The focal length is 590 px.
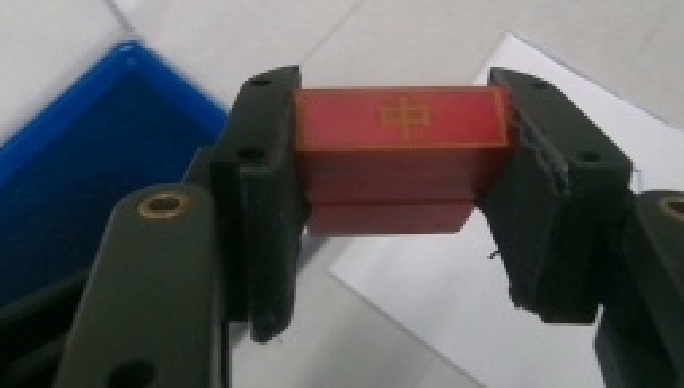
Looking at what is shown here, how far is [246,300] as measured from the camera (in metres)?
0.088

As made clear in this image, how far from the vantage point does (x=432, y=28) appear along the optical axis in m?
0.208

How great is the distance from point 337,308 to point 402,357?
0.075 ft

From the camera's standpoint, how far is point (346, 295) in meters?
0.173

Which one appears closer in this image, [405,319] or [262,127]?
[262,127]

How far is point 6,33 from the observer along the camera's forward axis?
0.676ft

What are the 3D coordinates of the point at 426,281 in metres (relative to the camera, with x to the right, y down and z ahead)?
(0.025, 0.026, 0.174)

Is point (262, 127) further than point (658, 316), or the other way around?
point (262, 127)

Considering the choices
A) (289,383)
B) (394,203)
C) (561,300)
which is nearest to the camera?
(561,300)

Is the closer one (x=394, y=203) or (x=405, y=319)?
(x=394, y=203)

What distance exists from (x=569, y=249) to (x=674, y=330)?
0.022 meters

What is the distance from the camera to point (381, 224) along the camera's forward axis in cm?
11.9

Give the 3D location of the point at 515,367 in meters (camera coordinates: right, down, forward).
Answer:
(0.049, 0.049, 0.165)

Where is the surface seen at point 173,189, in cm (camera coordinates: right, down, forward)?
(-2.3, -0.1, 8.1)

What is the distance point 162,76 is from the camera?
0.181m

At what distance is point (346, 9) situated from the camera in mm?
211

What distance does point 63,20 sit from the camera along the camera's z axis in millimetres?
208

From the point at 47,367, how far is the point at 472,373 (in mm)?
123

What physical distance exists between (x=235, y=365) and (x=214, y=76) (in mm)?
95

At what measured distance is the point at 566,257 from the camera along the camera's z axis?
0.279 feet

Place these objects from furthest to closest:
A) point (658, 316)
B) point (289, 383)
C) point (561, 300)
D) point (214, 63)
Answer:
1. point (214, 63)
2. point (289, 383)
3. point (561, 300)
4. point (658, 316)

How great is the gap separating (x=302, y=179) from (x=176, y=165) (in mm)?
81

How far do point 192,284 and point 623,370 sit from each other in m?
0.057
